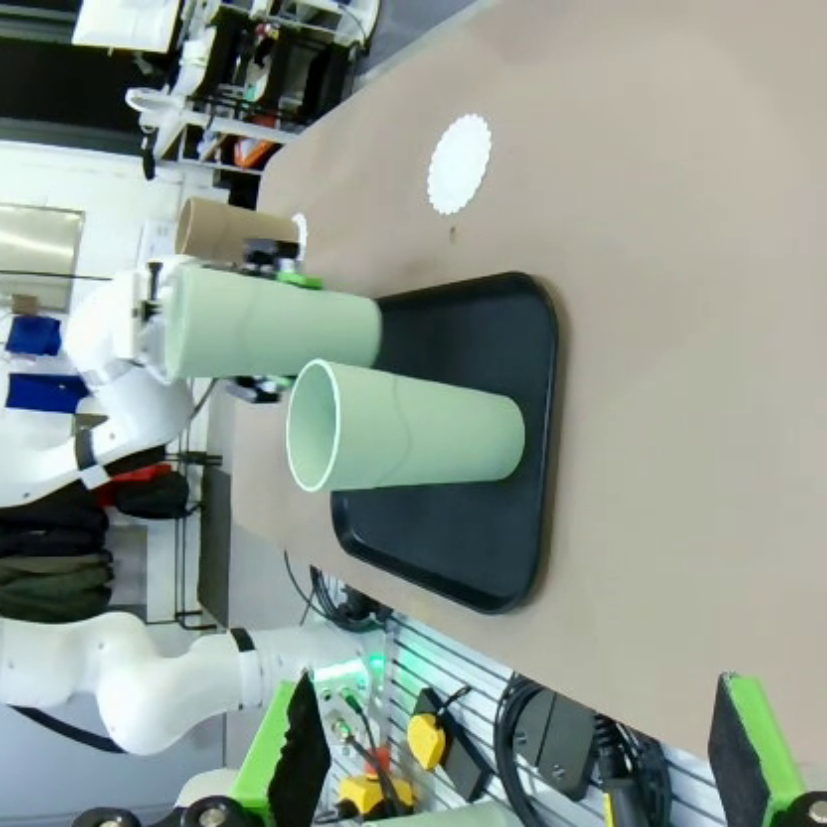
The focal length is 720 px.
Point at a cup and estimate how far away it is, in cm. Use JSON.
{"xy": [366, 428], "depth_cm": 44.2}
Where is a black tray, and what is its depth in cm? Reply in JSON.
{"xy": [464, 541], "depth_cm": 59.9}
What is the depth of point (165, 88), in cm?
288.5
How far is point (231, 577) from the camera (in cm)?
382.6
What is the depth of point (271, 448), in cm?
96.5
